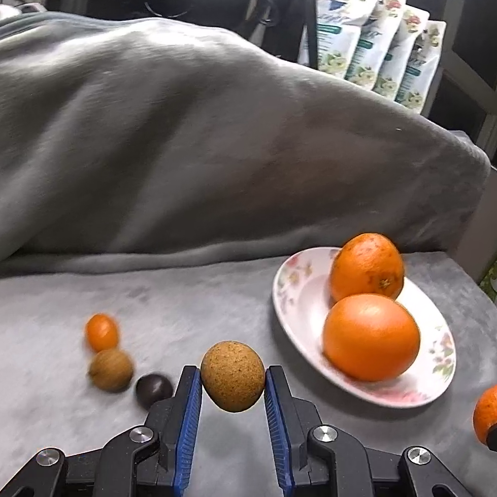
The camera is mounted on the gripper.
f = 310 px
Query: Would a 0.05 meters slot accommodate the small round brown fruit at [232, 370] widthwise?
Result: yes
